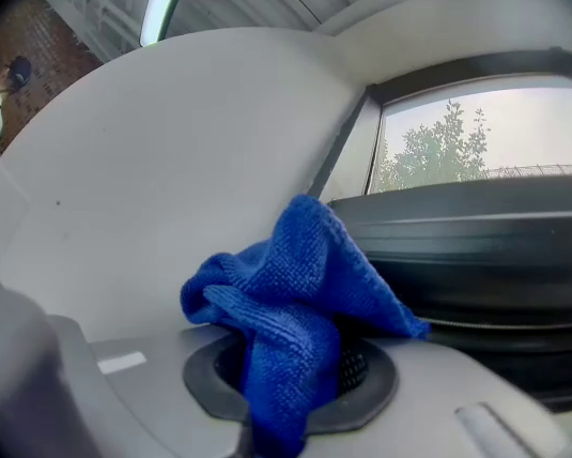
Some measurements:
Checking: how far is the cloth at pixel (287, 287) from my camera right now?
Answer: 62mm
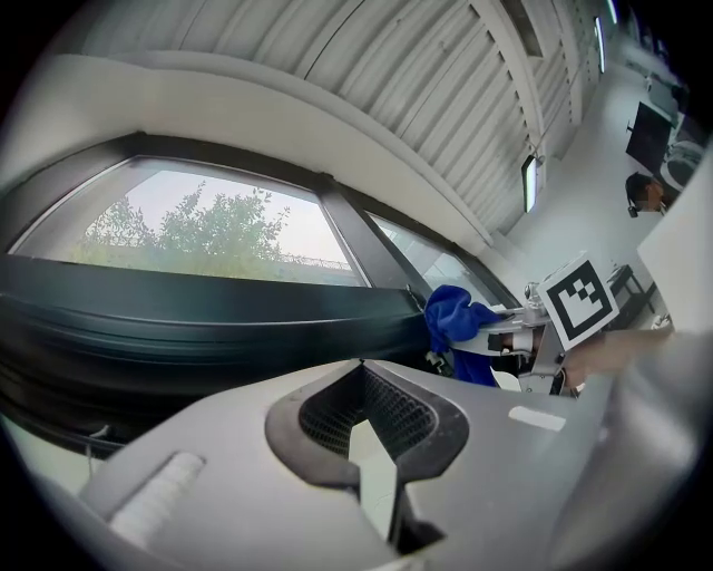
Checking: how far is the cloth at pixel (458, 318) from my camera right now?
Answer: 170mm
